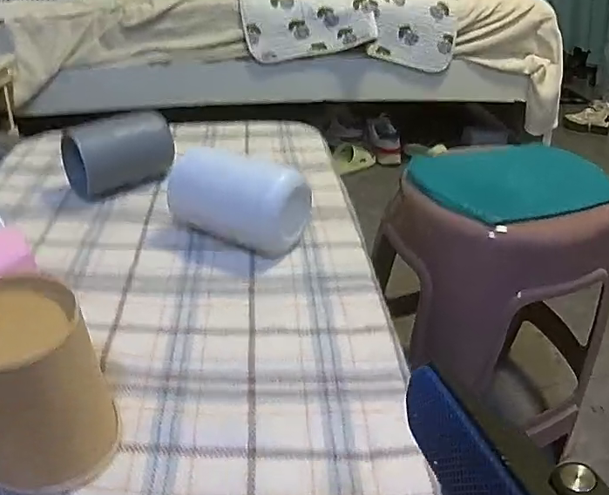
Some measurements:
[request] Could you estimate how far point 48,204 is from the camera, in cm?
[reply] 49.1 centimeters
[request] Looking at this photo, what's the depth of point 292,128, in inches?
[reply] 26.9 inches
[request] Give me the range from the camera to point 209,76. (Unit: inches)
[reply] 59.7 inches
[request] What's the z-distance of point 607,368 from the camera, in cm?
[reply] 101.4 centimeters
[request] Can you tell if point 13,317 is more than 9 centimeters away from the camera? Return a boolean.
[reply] True
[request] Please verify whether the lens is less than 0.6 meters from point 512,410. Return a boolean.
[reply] False
